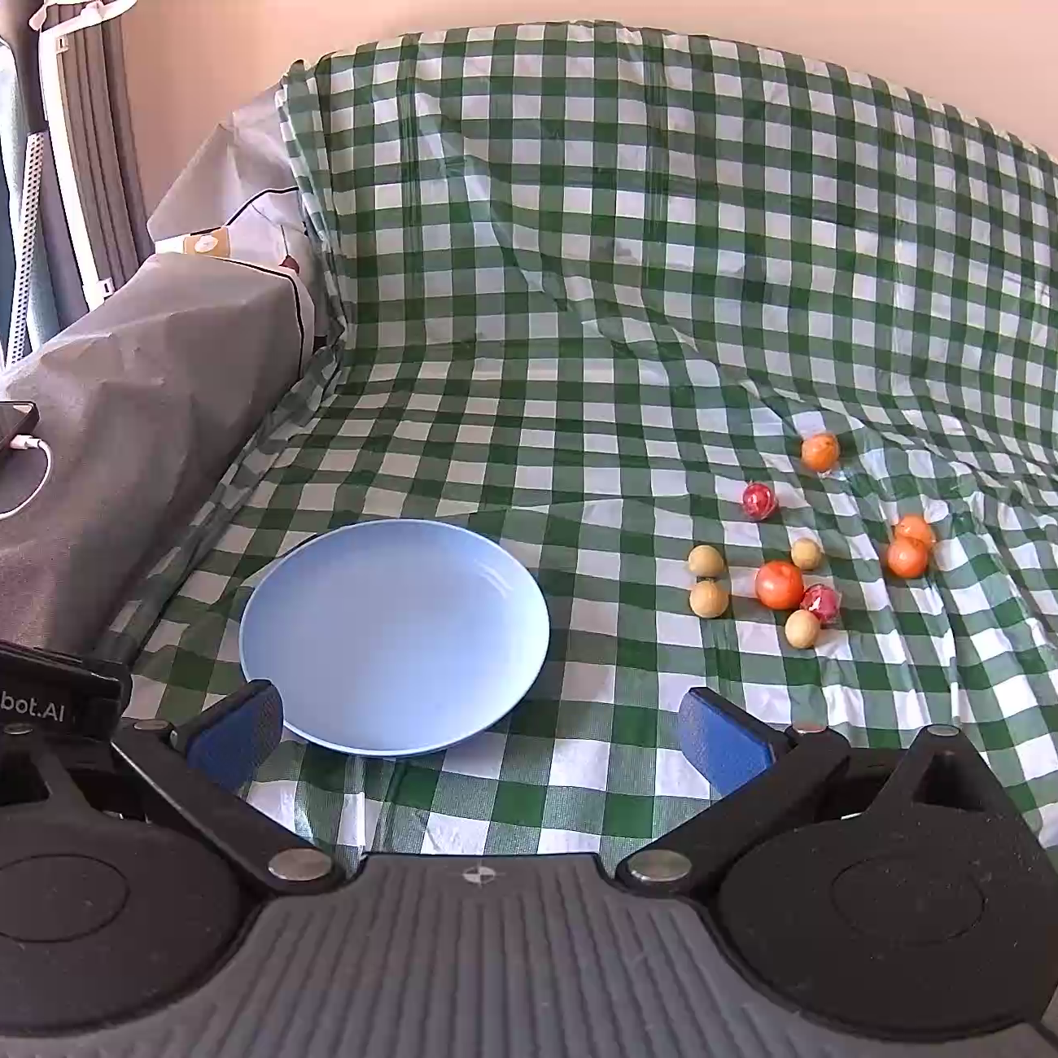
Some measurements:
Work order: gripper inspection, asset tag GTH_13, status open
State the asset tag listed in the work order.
GTH_13
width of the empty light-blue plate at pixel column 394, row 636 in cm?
18.9
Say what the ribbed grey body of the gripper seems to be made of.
It seems to be made of hard plastic.
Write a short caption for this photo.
Gripper facing a plate and small round items on a sofa
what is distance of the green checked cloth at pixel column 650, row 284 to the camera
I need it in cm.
61.6
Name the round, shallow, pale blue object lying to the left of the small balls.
A plate
